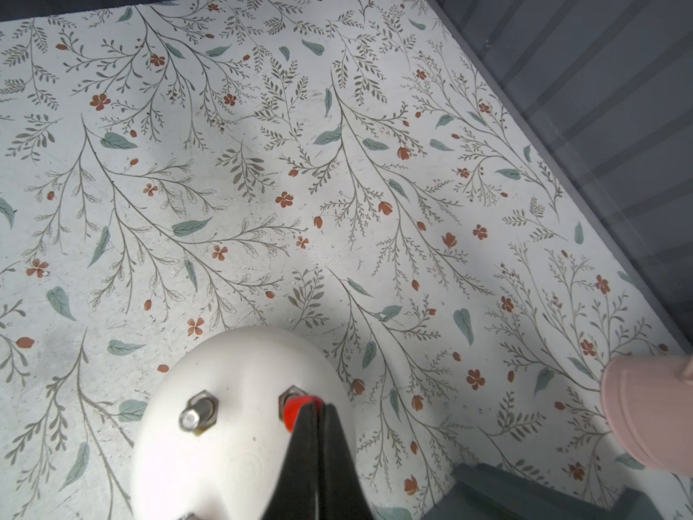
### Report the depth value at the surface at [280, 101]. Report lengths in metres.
I'd estimate 0.32 metres.

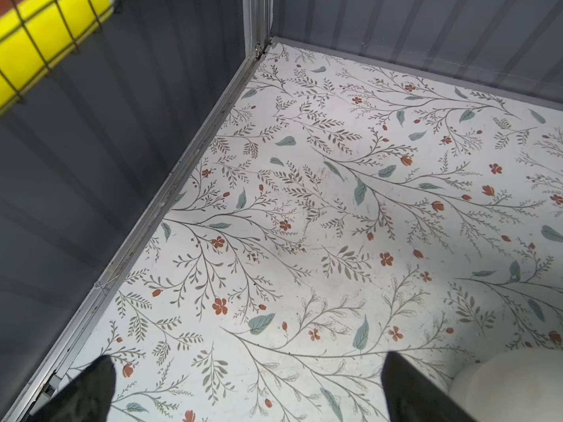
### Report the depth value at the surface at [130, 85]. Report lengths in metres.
I'd estimate 0.28 metres.

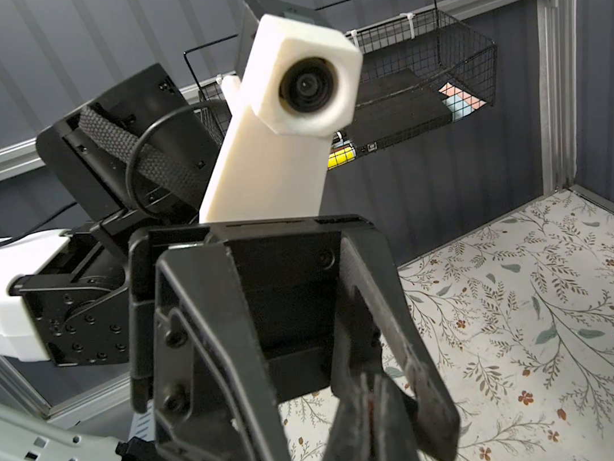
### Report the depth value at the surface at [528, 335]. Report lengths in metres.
I'd estimate 0.50 metres.

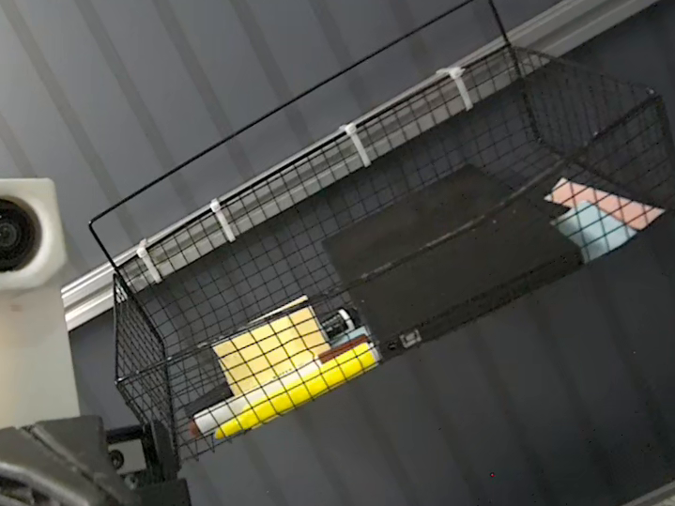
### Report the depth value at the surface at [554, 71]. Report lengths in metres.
I'd estimate 0.55 metres.

